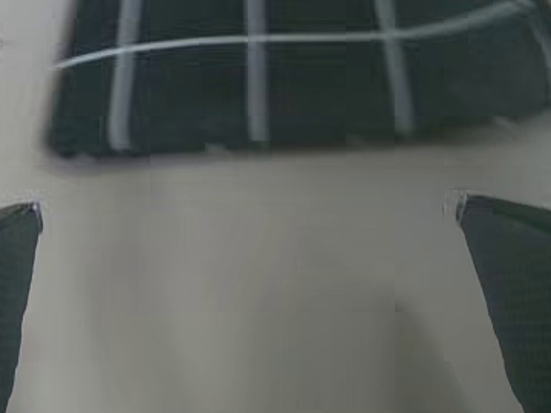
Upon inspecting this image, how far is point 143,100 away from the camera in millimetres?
153

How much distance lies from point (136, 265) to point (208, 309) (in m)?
0.02

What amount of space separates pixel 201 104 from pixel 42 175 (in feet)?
0.14

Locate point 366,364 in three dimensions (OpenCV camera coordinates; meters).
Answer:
(0.017, 0.030, 0.117)

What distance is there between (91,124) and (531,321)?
4.39 inches

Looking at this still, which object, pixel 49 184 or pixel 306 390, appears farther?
pixel 49 184

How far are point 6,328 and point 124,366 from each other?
1.54 inches

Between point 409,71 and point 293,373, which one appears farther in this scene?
point 409,71

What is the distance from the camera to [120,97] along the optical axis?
154 mm

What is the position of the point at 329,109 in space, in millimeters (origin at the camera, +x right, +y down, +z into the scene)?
(13, -24, 147)

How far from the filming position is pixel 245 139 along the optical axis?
0.477 feet

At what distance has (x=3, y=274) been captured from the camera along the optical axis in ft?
0.27

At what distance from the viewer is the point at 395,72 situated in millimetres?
151

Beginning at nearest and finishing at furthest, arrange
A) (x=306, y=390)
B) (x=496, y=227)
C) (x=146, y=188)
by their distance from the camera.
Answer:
(x=496, y=227) → (x=306, y=390) → (x=146, y=188)

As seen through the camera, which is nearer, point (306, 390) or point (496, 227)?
point (496, 227)

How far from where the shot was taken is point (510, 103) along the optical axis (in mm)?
146

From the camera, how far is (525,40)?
15.6 cm

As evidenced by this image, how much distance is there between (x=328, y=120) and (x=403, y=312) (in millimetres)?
49

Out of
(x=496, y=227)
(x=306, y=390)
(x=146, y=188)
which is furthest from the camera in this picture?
(x=146, y=188)

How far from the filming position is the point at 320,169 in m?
0.14

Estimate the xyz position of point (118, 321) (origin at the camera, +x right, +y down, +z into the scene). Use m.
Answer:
(-0.033, 0.024, 0.125)

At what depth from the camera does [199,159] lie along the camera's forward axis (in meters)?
0.15
